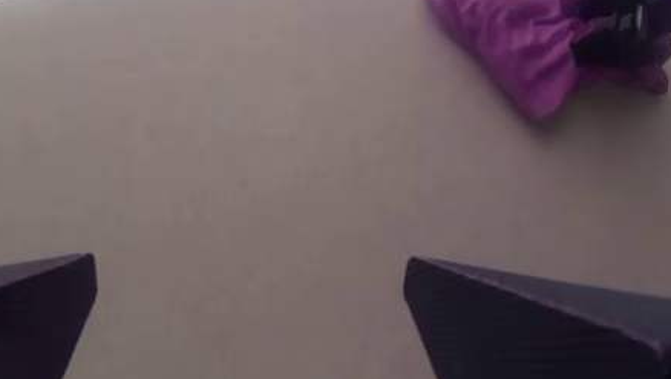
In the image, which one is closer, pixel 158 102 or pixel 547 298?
pixel 547 298

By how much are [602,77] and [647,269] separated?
198 mm

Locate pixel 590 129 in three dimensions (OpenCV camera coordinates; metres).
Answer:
(0.245, -0.050, 0.460)

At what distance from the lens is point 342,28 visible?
0.425 meters

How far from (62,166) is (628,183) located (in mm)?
478

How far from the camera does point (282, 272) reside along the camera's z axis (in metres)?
0.329

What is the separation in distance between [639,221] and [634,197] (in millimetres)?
25

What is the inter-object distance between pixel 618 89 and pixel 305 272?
39.2 centimetres

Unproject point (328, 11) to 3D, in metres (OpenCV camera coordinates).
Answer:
(-0.003, -0.149, 0.428)

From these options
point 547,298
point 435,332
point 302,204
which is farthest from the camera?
point 302,204

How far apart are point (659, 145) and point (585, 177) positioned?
137 mm

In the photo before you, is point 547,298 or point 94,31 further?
point 94,31

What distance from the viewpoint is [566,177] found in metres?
0.426

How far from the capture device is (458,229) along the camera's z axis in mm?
376

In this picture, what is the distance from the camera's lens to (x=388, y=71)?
41.8 cm

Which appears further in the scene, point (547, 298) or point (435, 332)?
point (435, 332)

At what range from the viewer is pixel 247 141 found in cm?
35.8

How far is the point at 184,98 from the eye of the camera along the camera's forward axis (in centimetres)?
35.8

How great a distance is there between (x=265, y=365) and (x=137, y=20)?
27.1 cm

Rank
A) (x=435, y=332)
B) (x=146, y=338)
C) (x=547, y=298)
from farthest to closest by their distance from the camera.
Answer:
(x=146, y=338), (x=435, y=332), (x=547, y=298)

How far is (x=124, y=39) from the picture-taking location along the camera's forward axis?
0.365 meters

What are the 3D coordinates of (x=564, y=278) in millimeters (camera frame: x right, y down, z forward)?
(181, 72, 385)

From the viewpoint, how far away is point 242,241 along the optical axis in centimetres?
32.9
